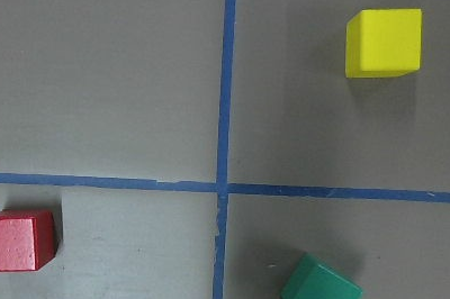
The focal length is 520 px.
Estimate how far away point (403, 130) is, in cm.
48.6
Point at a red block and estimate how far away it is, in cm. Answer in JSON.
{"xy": [18, 237], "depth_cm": 45.2}
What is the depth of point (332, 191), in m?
0.493
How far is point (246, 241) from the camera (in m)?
0.500
